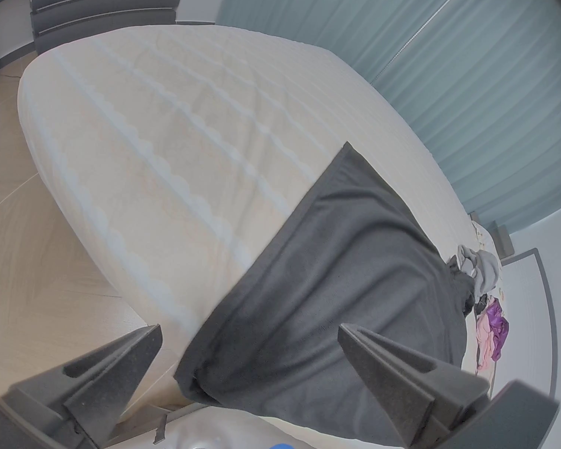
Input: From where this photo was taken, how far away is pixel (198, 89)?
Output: 22.7cm
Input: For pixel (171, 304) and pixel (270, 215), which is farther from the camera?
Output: Pixel (270, 215)
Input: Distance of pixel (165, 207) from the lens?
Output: 14.7cm
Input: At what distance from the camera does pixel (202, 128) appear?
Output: 20.1cm
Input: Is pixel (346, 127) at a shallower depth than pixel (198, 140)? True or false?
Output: False
